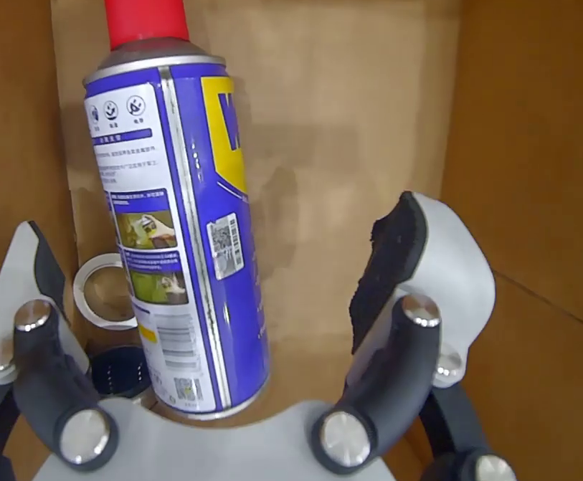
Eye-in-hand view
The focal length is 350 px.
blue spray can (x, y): column 183, row 196
